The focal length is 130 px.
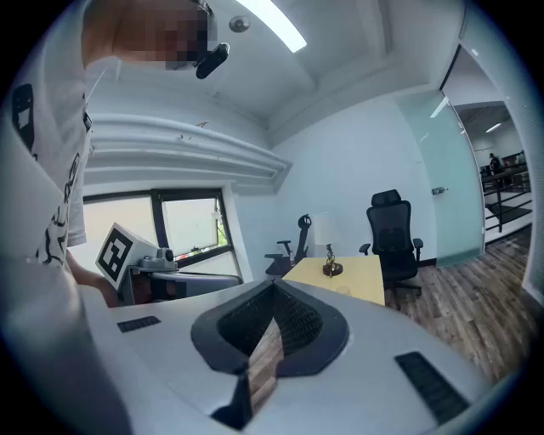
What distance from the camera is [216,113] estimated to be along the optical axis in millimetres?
1627

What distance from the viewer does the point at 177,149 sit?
102.8cm

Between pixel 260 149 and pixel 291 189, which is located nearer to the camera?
pixel 260 149

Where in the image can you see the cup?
[344,290]

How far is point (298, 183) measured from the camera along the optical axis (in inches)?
84.61

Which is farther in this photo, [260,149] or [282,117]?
[282,117]

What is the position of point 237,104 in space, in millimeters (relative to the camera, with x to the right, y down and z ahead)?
(-638, -2038, 1866)

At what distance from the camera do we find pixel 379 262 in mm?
655

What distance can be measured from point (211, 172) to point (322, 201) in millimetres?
1659

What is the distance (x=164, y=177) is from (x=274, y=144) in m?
2.040

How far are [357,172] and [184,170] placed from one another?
221.6 centimetres

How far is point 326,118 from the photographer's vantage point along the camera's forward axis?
167.3 cm

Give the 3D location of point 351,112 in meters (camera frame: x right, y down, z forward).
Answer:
(1.171, -1.552, 1.425)

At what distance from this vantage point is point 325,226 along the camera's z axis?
0.704 metres

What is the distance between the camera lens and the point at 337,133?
1.619 metres

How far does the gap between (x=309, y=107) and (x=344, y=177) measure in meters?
1.425

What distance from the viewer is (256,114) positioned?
2222mm

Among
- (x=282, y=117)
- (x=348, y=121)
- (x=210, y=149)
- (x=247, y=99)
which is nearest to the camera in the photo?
(x=210, y=149)
